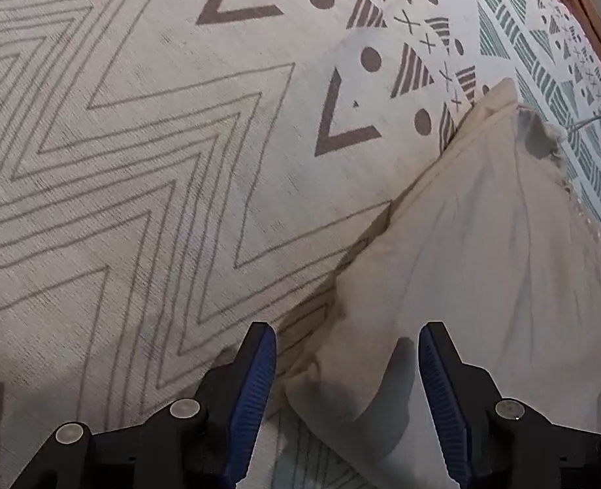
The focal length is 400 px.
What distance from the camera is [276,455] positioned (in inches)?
5.44

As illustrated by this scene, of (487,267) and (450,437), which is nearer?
(450,437)

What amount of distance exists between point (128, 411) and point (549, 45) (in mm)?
580

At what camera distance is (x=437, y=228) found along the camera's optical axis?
0.19 metres

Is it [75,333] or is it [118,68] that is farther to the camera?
[118,68]

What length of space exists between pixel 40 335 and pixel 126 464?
0.191 ft

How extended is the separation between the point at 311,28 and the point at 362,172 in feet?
0.26

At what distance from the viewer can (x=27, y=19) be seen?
4.38 inches

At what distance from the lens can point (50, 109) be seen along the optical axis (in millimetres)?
115

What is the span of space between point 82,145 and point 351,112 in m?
0.12

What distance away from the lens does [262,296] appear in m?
0.15

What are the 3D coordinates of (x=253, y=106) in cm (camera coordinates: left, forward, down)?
(2.0, 15.7, -5.6)

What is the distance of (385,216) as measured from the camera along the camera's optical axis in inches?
7.38

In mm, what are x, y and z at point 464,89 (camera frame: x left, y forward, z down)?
(-119, 263, -114)

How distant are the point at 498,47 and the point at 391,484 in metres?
0.37

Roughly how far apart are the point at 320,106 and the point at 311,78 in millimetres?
14

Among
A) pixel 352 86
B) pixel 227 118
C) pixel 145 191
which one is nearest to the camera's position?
pixel 145 191

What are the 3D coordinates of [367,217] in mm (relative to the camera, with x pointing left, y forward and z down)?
(-30, 181, -12)

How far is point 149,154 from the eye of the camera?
0.13 m

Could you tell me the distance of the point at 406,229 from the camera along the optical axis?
17.4cm

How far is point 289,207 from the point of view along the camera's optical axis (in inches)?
6.28

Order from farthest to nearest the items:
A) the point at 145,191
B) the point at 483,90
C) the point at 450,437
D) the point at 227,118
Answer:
the point at 483,90, the point at 227,118, the point at 145,191, the point at 450,437

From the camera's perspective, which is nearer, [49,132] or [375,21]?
[49,132]
